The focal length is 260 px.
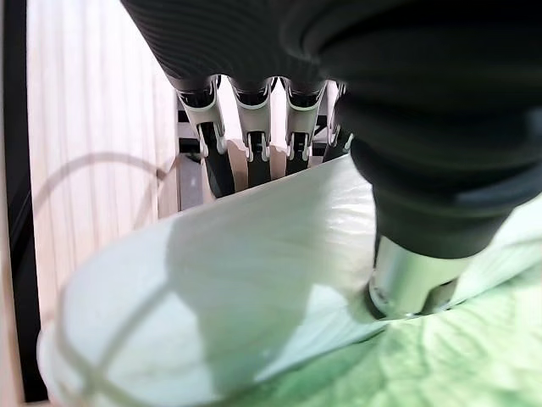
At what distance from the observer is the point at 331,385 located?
0.307ft

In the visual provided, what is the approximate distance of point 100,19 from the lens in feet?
0.41

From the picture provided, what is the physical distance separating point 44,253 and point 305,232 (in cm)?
12.3

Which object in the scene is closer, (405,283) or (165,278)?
(405,283)

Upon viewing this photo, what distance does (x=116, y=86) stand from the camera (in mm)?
129

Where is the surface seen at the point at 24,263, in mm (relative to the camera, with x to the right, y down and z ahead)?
(-118, 21, 123)

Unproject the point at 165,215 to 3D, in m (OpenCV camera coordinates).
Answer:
(-0.057, -0.002, 0.135)

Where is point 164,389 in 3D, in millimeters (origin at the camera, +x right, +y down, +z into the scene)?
(-38, 58, 90)

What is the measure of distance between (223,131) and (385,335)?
4.60 inches

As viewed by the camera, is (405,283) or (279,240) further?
(279,240)

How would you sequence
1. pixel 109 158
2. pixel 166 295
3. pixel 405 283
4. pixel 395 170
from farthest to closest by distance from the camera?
pixel 109 158 > pixel 166 295 > pixel 405 283 > pixel 395 170

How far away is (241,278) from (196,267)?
0.02 m

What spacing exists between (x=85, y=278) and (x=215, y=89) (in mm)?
90

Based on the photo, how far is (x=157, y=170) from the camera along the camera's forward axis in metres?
0.13

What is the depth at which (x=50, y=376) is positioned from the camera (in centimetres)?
9.3

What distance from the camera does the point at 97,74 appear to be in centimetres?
12.6

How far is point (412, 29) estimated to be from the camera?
1.54 inches

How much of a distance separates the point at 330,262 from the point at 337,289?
0.035ft

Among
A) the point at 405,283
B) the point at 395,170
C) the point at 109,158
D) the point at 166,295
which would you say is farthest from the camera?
the point at 109,158

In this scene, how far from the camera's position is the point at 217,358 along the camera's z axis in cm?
9.5

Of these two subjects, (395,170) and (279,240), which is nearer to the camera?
(395,170)

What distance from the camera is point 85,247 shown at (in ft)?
0.42
